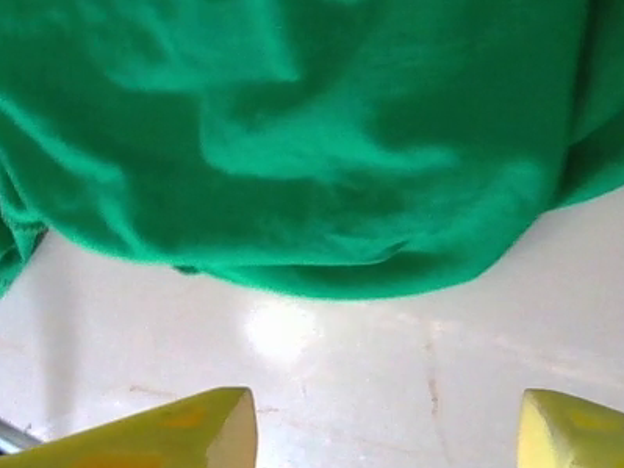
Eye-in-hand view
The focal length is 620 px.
in-plane offset from the gripper's centerline to the green cloth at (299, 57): 28 mm to the left, then 24 mm up
fingers to the green cloth forward along the tool axis: 126 mm
